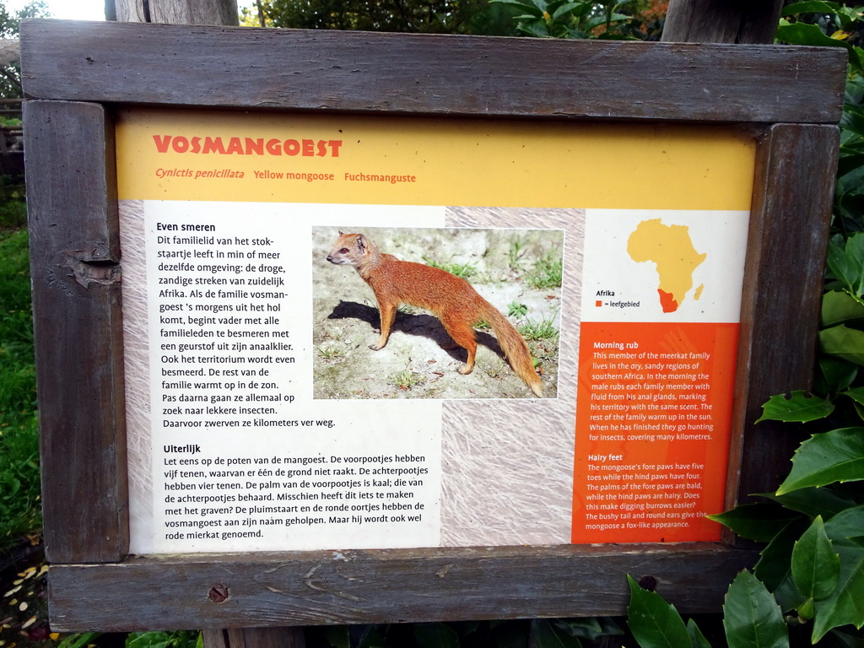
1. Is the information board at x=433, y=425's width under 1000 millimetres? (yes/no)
yes
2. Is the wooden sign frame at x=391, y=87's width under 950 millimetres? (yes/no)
yes
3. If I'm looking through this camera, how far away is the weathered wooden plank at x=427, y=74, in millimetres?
Around 636 millimetres.
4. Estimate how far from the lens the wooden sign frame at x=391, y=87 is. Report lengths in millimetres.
That's 635 millimetres.
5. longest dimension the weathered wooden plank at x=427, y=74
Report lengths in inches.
It comes to about 29.2 inches.
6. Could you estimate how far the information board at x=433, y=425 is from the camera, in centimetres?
67.9 centimetres or so.
